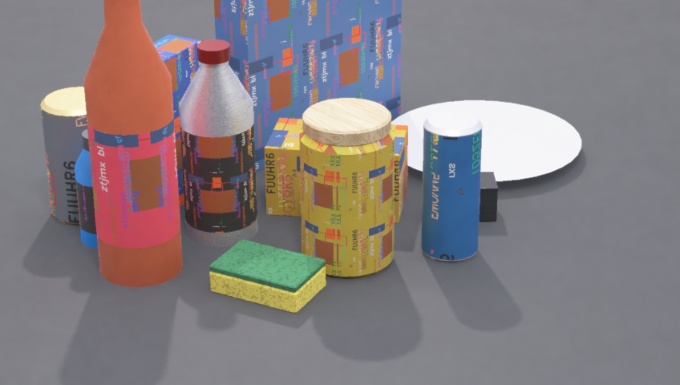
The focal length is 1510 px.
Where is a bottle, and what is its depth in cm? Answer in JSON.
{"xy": [218, 151], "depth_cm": 138.8}
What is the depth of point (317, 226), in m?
1.355
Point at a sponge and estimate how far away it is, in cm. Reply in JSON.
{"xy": [268, 276], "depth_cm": 132.4}
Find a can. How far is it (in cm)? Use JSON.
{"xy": [451, 185], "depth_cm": 136.1}
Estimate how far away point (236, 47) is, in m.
1.529
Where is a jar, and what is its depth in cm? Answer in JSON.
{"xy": [347, 186], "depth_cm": 132.6}
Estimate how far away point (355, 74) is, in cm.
163.8
